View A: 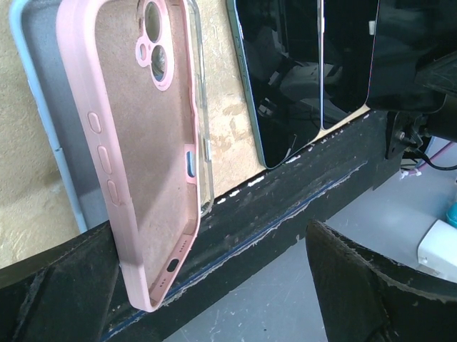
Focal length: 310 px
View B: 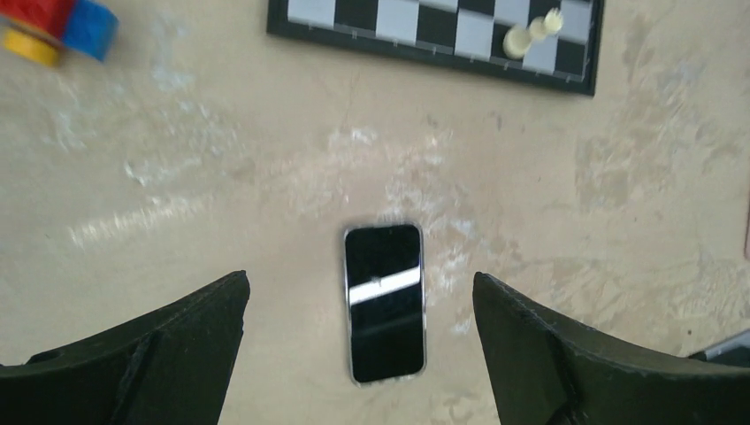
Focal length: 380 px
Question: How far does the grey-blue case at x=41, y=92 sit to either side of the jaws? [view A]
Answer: I'd say 3.0 in to the left.

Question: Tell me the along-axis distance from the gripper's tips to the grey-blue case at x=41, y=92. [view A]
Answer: Roughly 1.5 in ahead of the tips.

